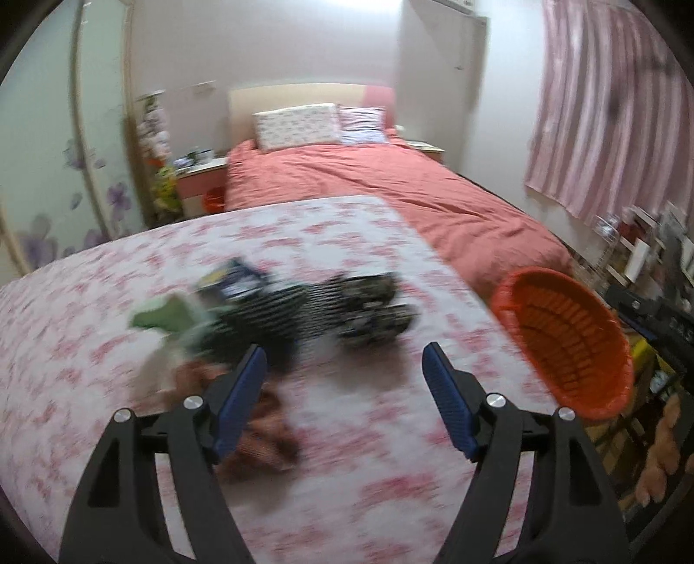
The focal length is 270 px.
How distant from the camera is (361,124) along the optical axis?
202.4 cm

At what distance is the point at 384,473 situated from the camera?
6.13 inches

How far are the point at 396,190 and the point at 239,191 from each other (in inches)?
31.68

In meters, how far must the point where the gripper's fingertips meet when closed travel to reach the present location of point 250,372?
0.052

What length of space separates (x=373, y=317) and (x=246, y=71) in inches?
93.16

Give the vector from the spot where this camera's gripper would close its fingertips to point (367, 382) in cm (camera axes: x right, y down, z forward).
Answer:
(1.9, 4.9, 8.5)

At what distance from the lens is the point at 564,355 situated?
0.378 m

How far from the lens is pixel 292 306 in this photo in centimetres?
21.5

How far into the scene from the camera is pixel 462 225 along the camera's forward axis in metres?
1.002

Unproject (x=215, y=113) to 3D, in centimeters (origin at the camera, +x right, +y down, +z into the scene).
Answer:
(-107.4, -141.3, 168.4)

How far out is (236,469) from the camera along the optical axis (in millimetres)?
132

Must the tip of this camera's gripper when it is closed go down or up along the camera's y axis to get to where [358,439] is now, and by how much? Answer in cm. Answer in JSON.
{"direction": "down", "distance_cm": 8.2}

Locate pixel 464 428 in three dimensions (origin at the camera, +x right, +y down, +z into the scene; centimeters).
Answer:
(3.7, 4.5, 6.8)

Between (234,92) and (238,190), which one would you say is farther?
(234,92)

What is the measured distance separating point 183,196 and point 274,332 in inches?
82.14

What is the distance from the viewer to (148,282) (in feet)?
0.978

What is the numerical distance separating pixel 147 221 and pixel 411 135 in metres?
2.730

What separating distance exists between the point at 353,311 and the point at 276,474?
146 millimetres

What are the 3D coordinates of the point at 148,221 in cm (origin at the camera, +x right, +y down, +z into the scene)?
(-174.8, -55.3, 186.4)

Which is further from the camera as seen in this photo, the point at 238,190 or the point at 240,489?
the point at 238,190

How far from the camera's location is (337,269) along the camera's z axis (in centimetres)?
33.1

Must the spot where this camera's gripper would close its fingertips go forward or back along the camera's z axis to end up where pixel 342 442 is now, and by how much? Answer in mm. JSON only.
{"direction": "forward", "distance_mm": 44}

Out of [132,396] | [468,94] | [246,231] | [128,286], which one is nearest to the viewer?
[132,396]

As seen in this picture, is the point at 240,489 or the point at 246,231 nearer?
the point at 240,489

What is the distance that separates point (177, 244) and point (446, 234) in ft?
2.820

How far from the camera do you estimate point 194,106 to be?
5.131ft

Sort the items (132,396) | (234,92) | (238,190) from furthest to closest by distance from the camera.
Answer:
(234,92) > (238,190) > (132,396)
